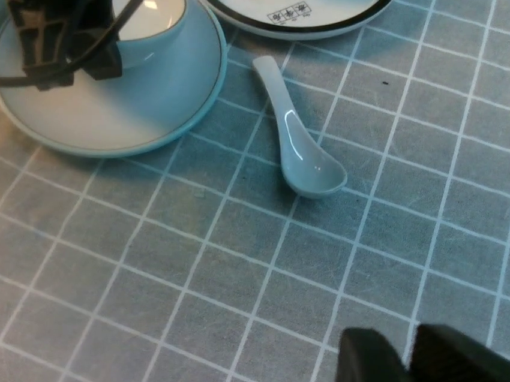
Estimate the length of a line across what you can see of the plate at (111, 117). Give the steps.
Actual size ≈ 16.3 cm
Edges: (34, 137), (226, 49)
Size in pixels = √((226 - 34)² + (137 - 49)²) = 211 px
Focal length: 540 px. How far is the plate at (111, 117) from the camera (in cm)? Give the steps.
Distance from the camera = focal length · actual size / size in pixels = 540 · 16.3 / 211 = 41.7 cm
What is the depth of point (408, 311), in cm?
36.0
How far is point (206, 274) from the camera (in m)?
0.369
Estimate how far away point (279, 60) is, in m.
0.447
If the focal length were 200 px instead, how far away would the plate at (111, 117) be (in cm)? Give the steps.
Distance from the camera = focal length · actual size / size in pixels = 200 · 16.3 / 211 = 15.5 cm
